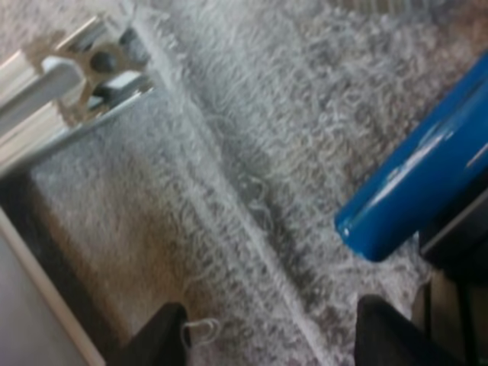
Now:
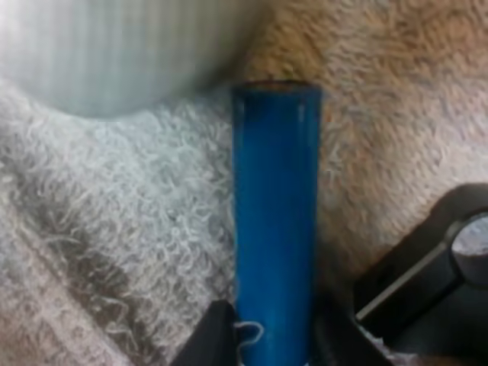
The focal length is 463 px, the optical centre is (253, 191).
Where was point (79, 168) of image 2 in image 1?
[241, 52]
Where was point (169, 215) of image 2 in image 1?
[319, 101]
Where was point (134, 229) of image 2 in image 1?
[283, 114]
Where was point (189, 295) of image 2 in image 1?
[326, 181]
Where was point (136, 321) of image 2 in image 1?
[272, 203]
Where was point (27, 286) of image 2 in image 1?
[178, 164]
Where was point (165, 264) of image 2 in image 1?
[307, 149]
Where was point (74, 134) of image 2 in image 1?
[241, 19]
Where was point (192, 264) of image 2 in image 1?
[334, 151]
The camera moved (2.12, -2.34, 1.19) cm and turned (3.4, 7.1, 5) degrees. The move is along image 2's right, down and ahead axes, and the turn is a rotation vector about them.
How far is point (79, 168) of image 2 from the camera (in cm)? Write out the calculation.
Same point in image 1: (241, 52)
Lens distortion: small
With the camera's turn undone = (241, 52) rotated by (-3.4, -7.1, -5) degrees = (173, 84)
Shift in x = 173 − 79 = 94 px
Pixels from centre = 173 − 253 = -80 px
Depth = (focal length × move right − pixels from centre × move ahead) / shift = (463 × 2.12 − (-80) × 1.19) / 94 = (981.56 − (-95.2)) / 94 = 1076.76 / 94 = 11.5 cm
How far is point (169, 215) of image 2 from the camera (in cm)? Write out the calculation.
Same point in image 1: (319, 101)
Lens distortion: small
With the camera's turn undone = (319, 101) rotated by (-3.4, -7.1, -5) degrees = (254, 127)
Shift in y = 127 − 215 = -88 px
Pixels from centre = 127 − 191 = -64 px
Depth = (focal length × move down − pixels from centre × move ahead) / shift = (463 × (-2.34) − (-64) × 1.19) / (-88) = (-1083.42 − (-76.16)) / (-88) = -1007.26 / (-88) = 11.4 cm
